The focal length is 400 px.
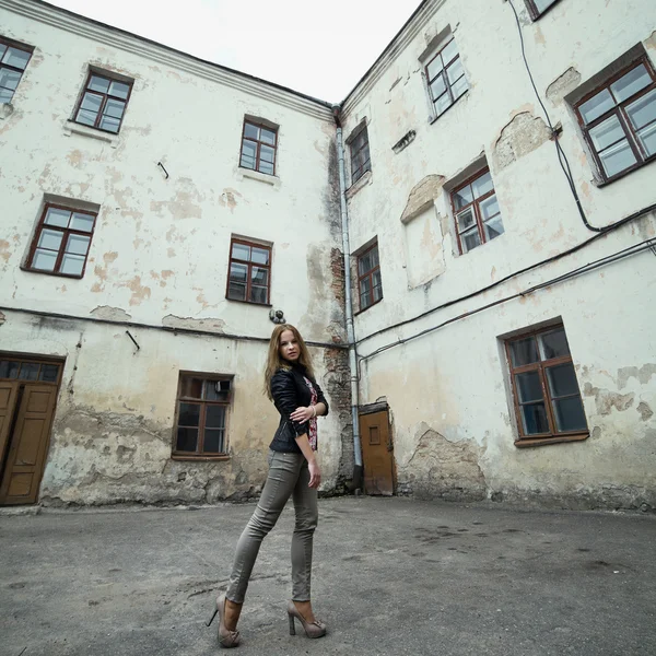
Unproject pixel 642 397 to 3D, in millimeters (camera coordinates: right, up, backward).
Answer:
(3290, -727, -4215)

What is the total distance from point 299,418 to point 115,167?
7873mm

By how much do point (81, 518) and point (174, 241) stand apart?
495cm

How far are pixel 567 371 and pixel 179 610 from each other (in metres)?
4.91

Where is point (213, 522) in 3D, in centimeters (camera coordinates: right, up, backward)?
(-146, -248, -514)

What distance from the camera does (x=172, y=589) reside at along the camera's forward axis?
2.63 m

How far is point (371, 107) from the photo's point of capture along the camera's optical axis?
983cm

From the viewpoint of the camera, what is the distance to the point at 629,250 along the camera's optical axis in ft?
14.9

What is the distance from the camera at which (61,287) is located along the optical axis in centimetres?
672

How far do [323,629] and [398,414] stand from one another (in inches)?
223

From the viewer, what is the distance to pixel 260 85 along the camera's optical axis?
10102 mm

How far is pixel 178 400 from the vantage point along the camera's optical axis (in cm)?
711

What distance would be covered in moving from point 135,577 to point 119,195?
6.97 meters

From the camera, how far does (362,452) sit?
26.7 feet

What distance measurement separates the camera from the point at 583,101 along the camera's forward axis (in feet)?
18.0

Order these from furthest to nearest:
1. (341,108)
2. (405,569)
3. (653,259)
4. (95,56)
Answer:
1. (341,108)
2. (95,56)
3. (653,259)
4. (405,569)

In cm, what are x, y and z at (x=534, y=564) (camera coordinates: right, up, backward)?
(143, -164, -279)

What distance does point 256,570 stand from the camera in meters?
3.00

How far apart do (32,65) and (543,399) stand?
10811mm

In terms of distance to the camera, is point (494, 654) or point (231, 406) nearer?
point (494, 654)

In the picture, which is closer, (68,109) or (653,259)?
(653,259)

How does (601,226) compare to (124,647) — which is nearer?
(124,647)

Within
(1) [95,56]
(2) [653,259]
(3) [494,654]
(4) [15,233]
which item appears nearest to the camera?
(3) [494,654]
